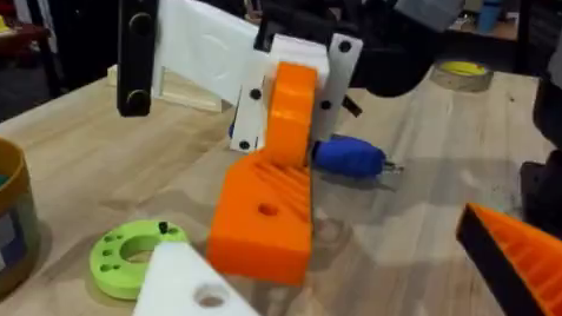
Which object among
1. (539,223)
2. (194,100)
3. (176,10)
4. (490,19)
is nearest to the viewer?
(176,10)

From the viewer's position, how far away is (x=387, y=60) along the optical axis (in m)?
0.343

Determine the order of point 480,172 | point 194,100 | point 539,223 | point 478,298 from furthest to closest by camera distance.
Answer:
point 194,100 → point 480,172 → point 539,223 → point 478,298

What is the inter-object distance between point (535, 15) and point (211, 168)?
1.594 meters

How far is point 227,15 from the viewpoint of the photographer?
0.317m

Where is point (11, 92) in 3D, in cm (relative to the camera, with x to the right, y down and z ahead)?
(-186.6, -45.2, 292.5)

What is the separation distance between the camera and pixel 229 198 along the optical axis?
17.4cm

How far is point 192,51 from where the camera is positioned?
32.9 centimetres

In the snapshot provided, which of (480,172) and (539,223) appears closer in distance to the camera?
(539,223)

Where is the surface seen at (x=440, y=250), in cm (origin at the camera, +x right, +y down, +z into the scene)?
(15.6, 9.1, 42.3)

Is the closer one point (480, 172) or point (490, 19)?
point (480, 172)

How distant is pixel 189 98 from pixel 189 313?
1.991 ft

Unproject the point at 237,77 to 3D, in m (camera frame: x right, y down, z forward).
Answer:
(-0.032, -0.058, 0.312)

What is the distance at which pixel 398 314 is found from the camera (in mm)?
352

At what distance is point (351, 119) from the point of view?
2.222ft

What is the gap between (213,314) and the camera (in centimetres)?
12.2

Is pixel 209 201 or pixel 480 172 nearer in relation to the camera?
pixel 209 201

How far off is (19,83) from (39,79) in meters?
0.135

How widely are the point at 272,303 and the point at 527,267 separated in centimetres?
26.1

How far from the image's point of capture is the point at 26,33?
1392mm

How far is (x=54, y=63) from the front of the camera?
8.912ft

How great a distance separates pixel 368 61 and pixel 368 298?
0.646 ft

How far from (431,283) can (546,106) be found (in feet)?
0.647
